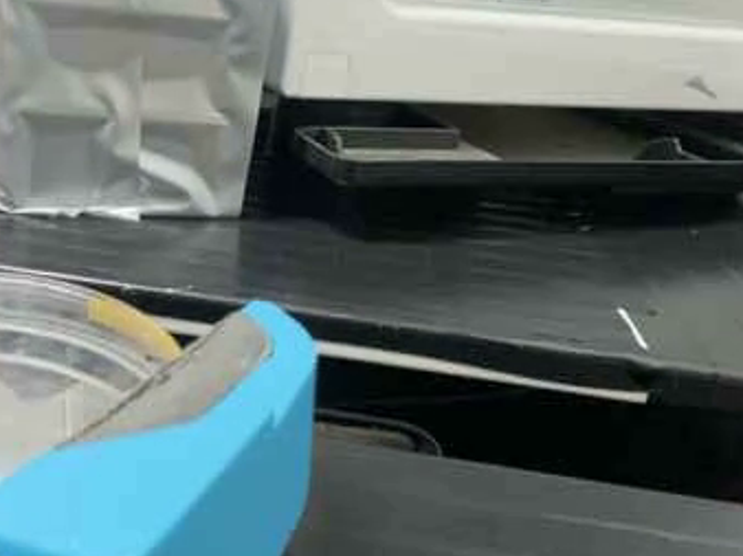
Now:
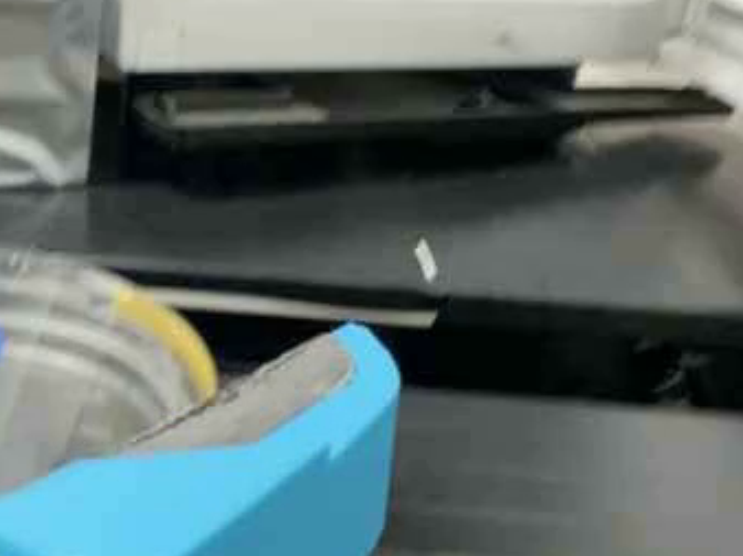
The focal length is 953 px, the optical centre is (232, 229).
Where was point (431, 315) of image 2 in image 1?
[639, 394]
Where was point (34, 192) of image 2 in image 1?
[184, 222]
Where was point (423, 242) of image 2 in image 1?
[622, 308]
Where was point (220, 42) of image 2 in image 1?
[389, 72]
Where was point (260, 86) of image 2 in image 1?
[423, 121]
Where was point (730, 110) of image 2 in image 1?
out of view
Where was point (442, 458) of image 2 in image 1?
out of view
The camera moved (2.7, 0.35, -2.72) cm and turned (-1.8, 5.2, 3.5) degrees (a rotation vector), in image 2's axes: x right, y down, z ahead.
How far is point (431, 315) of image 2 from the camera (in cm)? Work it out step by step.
In image 1: (639, 394)
Lens distortion: small
Corrected for the turn = (639, 394) rotated by (1.8, -5.2, -3.5) degrees = (547, 337)
Shift in x = 547 - 431 = 116 px
Pixels from centre = 547 - 232 = 315 px
Depth = (focal length * move right - pixels from centre * move ahead) / shift = (953 * 2.7 - 315 * (-2.72)) / 116 = (2573.1 - (-856.8)) / 116 = 3429.9 / 116 = 29.6 cm
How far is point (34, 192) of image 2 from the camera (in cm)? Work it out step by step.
In image 1: (184, 222)
Lens distortion: small
Corrected for the turn = (184, 222) rotated by (1.8, -5.2, -3.5) degrees = (95, 197)
Shift in x = 95 - 34 = 61 px
Pixels from centre = 95 - 232 = -137 px
Depth = (focal length * move right - pixels from centre * move ahead) / shift = (953 * 2.7 - (-137) * (-2.72)) / 61 = (2573.1 - 372.64) / 61 = 2200.46 / 61 = 36.1 cm
